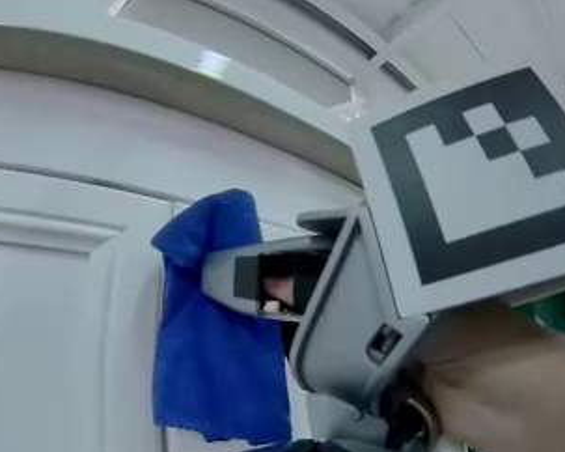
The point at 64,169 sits 18.2 centimetres from the camera.
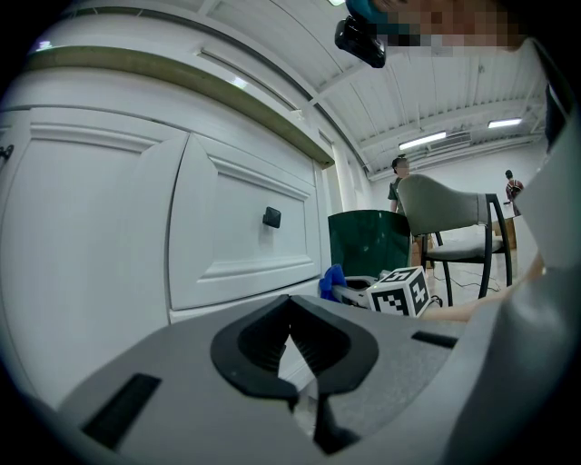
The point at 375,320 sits 6.1 centimetres from the camera.
